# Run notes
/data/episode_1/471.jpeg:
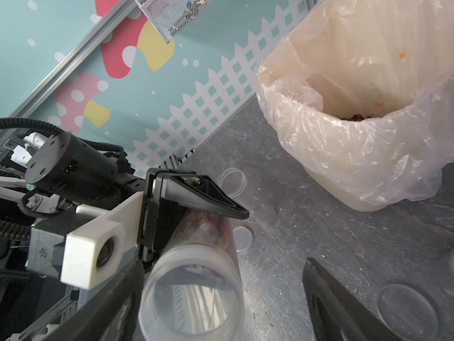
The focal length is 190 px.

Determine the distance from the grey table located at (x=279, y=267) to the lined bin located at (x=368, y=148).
12.0 in.
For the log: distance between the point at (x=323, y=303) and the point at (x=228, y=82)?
28.8 in.
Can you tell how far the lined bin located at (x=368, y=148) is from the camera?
6.6 in.
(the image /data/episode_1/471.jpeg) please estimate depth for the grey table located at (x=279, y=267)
15.5 in.
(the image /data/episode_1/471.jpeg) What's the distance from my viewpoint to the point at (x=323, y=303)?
3.0 in.
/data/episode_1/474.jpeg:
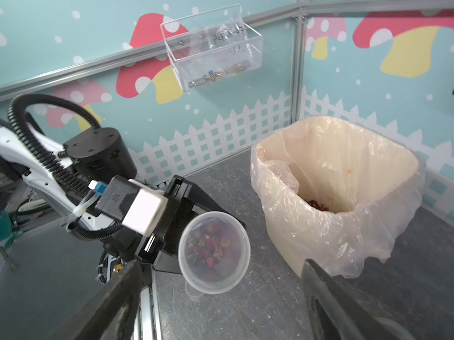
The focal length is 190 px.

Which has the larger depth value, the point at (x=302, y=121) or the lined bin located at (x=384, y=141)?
The point at (x=302, y=121).
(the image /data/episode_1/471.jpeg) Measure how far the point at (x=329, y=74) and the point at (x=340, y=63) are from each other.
1.2 in.
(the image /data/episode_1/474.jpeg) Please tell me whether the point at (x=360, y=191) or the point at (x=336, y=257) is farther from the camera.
The point at (x=360, y=191).
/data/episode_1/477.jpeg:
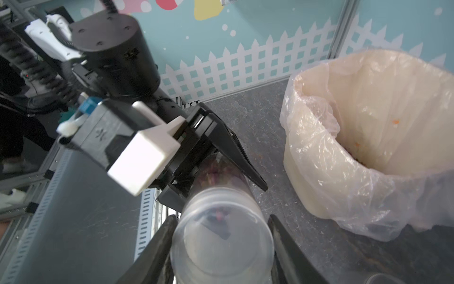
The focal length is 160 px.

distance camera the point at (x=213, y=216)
3.2 in.
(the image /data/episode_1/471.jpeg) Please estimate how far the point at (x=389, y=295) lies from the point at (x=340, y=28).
15.5 in.
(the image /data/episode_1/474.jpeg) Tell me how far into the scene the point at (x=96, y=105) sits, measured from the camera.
23.1 in.
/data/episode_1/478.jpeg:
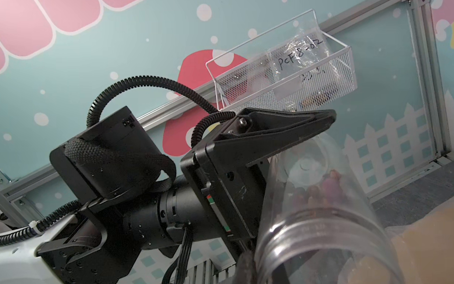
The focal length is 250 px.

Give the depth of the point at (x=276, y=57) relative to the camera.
19.5 in.
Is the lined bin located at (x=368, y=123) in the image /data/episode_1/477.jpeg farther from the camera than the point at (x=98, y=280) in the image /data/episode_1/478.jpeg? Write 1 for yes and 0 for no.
1
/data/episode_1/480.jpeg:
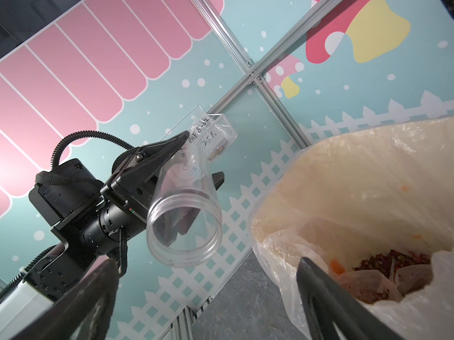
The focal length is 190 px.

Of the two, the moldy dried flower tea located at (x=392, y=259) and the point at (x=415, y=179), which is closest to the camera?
The point at (x=415, y=179).
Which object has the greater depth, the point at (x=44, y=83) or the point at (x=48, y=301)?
The point at (x=44, y=83).
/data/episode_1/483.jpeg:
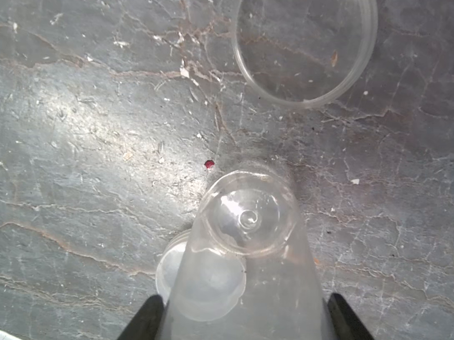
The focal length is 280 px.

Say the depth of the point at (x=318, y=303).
2.9 in.
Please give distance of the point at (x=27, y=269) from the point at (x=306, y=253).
7.1 in.
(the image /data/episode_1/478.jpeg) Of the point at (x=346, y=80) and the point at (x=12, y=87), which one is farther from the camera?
The point at (x=12, y=87).
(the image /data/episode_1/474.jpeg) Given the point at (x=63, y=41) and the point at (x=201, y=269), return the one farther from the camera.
The point at (x=63, y=41).
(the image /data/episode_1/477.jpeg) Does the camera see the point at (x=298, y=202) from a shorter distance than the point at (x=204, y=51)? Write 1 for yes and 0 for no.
1
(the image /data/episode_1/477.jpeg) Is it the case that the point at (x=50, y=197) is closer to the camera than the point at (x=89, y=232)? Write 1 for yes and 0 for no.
0
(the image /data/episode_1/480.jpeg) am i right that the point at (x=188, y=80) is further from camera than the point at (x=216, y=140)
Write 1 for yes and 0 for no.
1
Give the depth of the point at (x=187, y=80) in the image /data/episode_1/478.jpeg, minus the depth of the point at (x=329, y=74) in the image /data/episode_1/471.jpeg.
9.2 in.
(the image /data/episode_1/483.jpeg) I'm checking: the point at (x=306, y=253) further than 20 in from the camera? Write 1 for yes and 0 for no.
0
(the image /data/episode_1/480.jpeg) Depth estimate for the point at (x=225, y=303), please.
23.0 in.
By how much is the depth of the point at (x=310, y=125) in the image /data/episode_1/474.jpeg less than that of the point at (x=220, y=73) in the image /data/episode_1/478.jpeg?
5.1 in.
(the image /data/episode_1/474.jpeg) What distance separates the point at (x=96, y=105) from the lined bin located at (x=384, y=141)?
28.9 in.
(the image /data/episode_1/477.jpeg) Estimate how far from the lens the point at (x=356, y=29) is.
23.7 in.
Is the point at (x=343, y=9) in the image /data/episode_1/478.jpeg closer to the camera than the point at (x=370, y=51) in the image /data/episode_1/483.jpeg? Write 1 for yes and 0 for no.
0
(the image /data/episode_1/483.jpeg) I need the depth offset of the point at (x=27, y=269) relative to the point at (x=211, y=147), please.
1.5 in.
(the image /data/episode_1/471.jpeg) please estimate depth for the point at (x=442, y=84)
5.9 in.
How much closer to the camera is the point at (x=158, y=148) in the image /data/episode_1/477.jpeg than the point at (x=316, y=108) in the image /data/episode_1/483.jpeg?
2.3 in.
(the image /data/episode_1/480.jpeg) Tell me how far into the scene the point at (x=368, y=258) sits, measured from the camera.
15.2 in.
